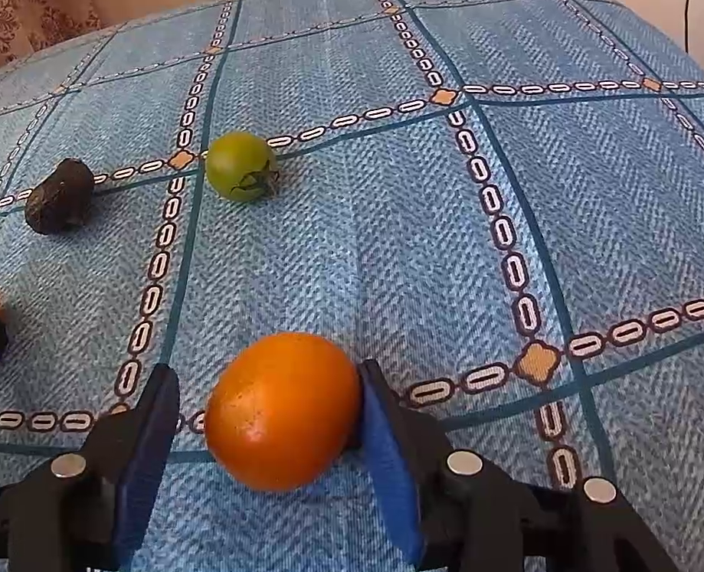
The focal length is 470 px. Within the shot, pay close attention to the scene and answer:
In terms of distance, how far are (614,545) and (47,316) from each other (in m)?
0.191

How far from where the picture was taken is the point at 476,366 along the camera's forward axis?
0.129 m

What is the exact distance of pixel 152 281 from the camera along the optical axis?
163mm

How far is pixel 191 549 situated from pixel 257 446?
4.0cm

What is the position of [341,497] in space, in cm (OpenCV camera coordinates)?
(-0.1, 5.3, 11.2)

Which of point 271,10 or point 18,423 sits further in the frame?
point 271,10

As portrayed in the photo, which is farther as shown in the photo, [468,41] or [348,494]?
[468,41]

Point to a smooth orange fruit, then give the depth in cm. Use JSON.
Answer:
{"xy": [283, 412], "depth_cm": 9.9}

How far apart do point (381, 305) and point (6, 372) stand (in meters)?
0.140

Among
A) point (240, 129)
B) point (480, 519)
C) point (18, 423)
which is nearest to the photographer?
point (480, 519)

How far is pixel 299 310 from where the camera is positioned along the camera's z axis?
0.149 meters

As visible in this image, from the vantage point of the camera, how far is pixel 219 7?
350 millimetres

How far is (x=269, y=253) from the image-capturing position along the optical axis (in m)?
0.166

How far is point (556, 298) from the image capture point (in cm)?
13.5

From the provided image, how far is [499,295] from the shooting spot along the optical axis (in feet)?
0.462

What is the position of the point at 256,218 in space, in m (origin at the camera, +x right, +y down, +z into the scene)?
(-0.036, -0.026, 0.177)

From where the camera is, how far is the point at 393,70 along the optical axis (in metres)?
0.223

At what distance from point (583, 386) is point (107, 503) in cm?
11.6
